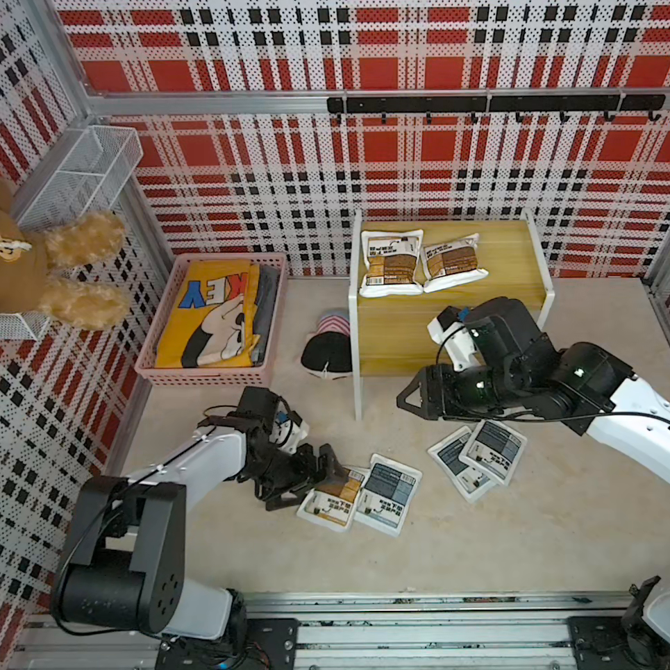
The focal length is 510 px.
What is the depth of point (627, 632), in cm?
67.0
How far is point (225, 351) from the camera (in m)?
1.00
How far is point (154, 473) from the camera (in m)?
0.50
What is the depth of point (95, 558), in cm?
45.5
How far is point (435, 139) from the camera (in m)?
1.00
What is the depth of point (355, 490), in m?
0.89
